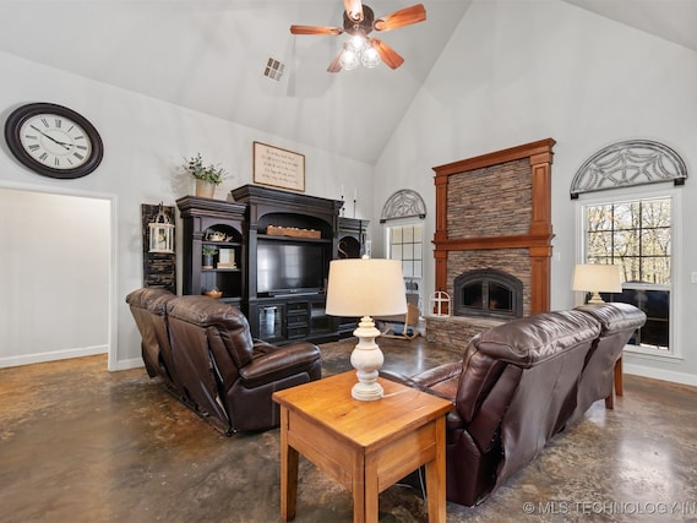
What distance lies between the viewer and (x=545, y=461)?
2128 mm

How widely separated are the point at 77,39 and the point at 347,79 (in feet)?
11.1

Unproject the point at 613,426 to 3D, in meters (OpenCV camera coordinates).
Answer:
(2.08, 1.30, 2.58)

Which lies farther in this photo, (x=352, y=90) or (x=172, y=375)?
(x=352, y=90)

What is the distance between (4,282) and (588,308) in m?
6.44

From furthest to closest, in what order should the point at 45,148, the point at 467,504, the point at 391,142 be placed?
1. the point at 391,142
2. the point at 45,148
3. the point at 467,504

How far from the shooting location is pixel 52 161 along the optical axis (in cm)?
374

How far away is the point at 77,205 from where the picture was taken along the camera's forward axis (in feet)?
16.0

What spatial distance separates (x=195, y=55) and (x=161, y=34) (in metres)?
0.41

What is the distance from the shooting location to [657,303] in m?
3.84

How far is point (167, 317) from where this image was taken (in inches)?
108

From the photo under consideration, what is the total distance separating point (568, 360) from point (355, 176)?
5627 millimetres

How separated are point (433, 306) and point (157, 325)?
425cm

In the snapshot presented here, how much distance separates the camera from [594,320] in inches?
79.5

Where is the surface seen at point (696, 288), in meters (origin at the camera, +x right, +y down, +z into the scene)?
(3.77, 0.29, 3.53)

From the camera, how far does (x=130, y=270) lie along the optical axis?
13.8 feet

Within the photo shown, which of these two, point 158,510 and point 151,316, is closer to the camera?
point 158,510

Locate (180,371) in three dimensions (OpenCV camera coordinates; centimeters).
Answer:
(-143, 94, 287)

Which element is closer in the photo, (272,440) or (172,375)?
(272,440)

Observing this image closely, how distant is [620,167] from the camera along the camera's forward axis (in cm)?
401

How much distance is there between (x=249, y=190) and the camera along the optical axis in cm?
469

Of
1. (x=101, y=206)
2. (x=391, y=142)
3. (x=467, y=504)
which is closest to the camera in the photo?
(x=467, y=504)

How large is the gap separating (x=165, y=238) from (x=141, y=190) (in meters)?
0.69
